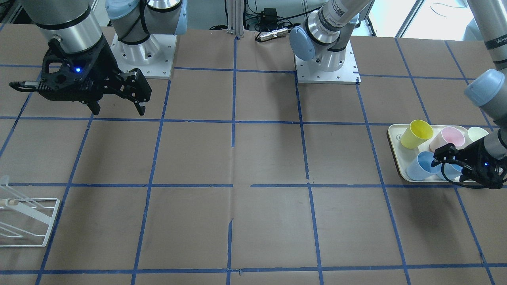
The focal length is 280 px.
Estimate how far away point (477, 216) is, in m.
0.836
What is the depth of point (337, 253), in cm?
76.8
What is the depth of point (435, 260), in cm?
76.9
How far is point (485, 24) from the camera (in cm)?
62.8
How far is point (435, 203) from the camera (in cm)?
85.8
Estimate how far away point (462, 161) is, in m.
0.732
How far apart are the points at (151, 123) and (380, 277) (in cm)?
84.2
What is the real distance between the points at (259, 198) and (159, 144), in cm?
37.4
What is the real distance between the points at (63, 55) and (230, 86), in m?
0.687
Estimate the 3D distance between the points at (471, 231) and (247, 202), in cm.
66.8
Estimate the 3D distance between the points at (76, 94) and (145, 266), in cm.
51.8
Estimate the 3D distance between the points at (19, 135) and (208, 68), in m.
0.674
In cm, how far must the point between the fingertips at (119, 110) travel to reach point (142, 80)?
10.7
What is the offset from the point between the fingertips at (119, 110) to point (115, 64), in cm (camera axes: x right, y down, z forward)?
3.9, -6.7, -9.5
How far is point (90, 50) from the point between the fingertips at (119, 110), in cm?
17.0
